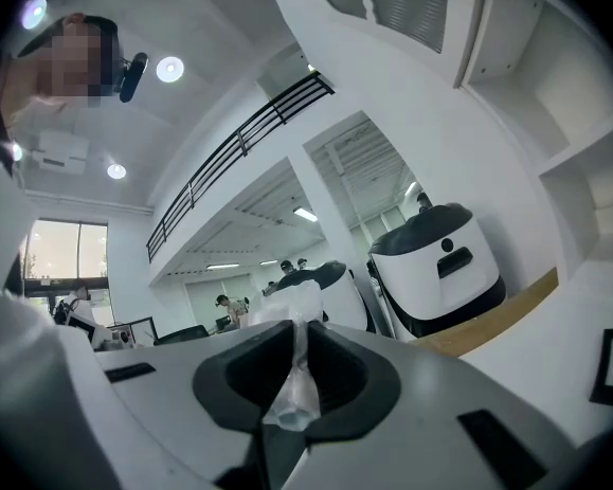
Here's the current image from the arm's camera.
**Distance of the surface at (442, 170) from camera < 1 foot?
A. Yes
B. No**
B. No

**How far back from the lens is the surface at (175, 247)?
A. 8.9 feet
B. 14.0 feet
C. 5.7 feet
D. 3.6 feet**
A. 8.9 feet

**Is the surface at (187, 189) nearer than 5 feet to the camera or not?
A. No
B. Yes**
A. No

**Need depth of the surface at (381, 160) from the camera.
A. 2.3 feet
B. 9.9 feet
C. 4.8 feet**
B. 9.9 feet

